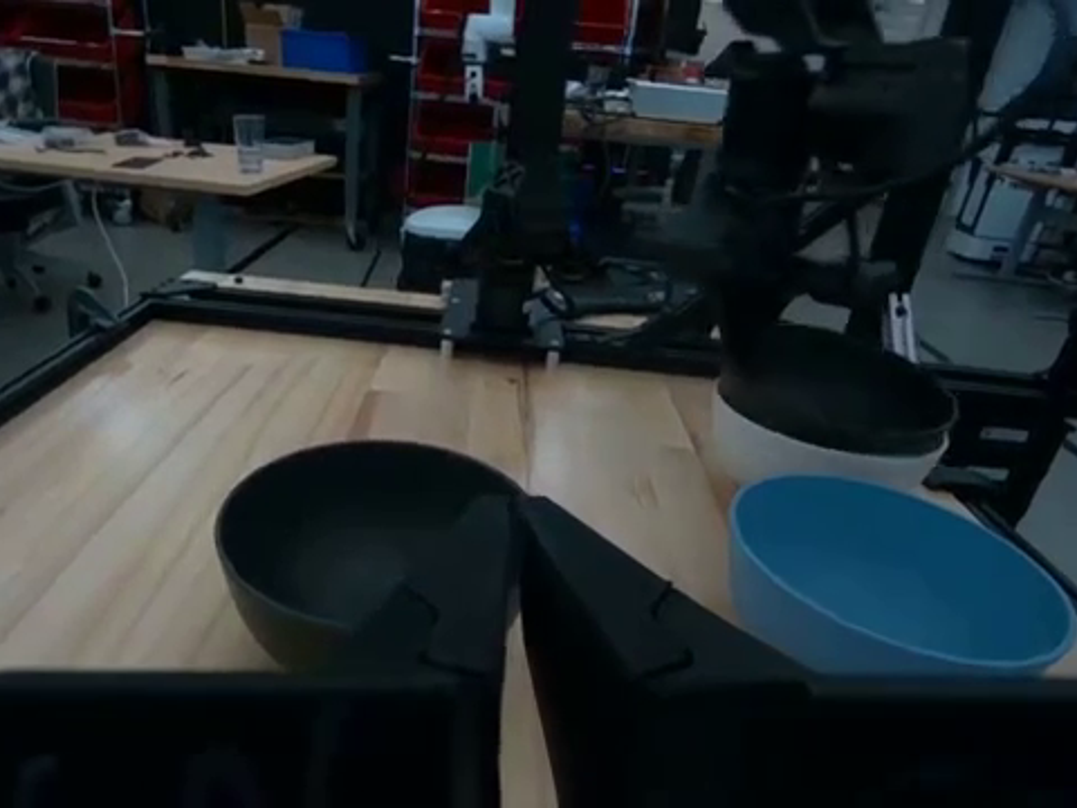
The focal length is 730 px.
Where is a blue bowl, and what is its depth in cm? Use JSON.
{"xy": [885, 586], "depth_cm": 40.5}
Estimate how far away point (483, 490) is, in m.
0.392
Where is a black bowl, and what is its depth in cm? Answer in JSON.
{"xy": [326, 526], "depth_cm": 39.1}
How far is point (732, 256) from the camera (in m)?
0.455
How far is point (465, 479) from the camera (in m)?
0.397
